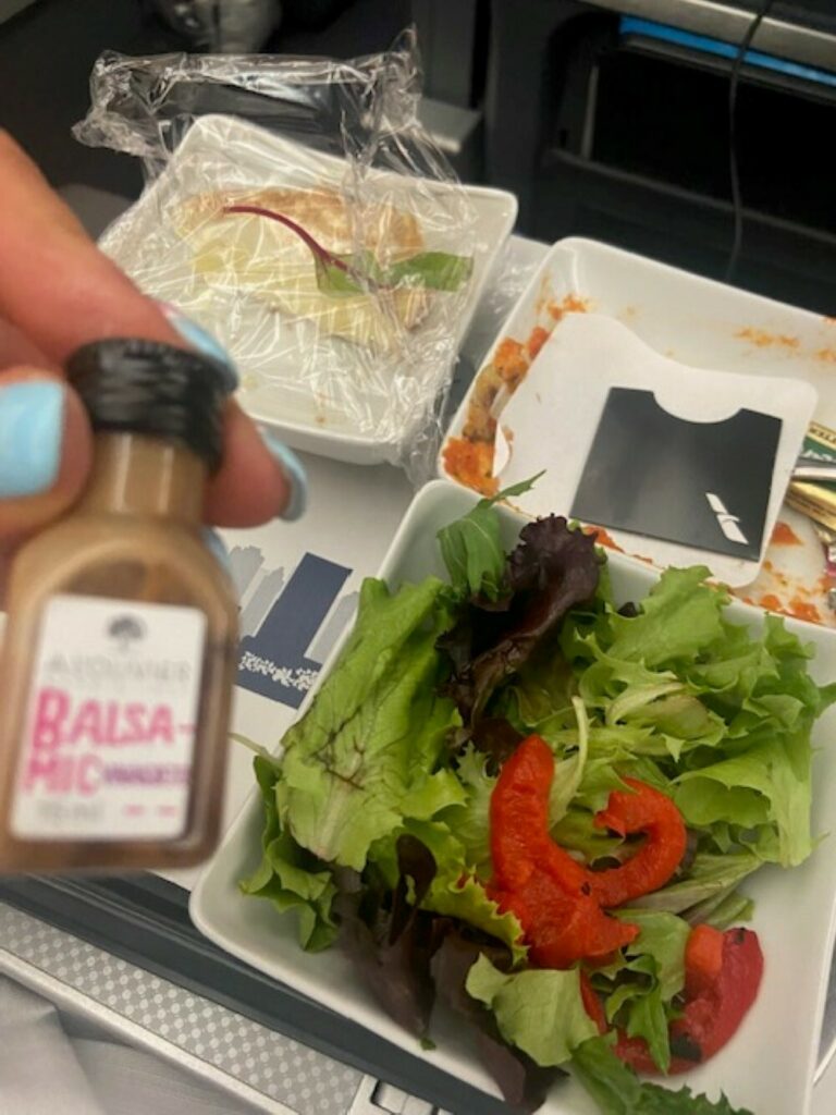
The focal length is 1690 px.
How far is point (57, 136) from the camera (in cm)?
69.5
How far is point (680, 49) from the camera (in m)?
0.623
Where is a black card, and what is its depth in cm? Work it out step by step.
Position in the image: (680, 474)
Opposite edges: (587, 458), (770, 490)
Size in pixels = √((770 − 587)² + (490 − 458)²) = 186 px
Actual size ≈ 6.0 cm
Distance from the camera = focal length × actual size / size in pixels = 1690 × 6.0 / 186 = 54.5 cm
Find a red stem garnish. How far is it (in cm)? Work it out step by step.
Position in the image: (307, 240)
Opposite edges: (224, 205), (382, 285)
Size in pixels = √((382 − 224)² + (285 − 205)²) = 177 px
Actual size ≈ 5.8 cm
Distance from the camera = focal length × actual size / size in pixels = 1690 × 5.8 / 177 = 55.4 cm
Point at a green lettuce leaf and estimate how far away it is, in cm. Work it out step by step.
Position in the image: (372, 732)
Opposite edges: (328, 861), (421, 583)
Size in pixels = √((421 − 328)² + (861 − 583)²) = 293 px
Actual size ≈ 7.9 cm
Distance from the camera = focal length × actual size / size in pixels = 1690 × 7.9 / 293 = 45.6 cm
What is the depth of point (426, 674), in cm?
46.7
